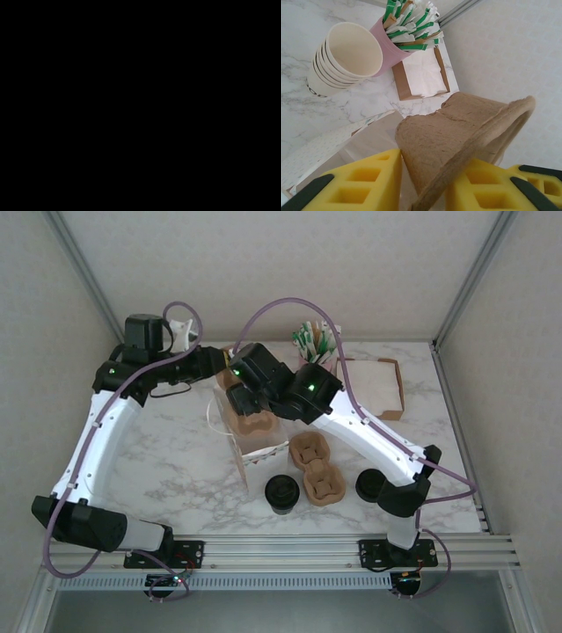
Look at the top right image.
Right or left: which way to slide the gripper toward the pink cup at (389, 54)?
left

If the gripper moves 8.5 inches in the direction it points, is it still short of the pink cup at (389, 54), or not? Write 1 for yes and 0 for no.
1

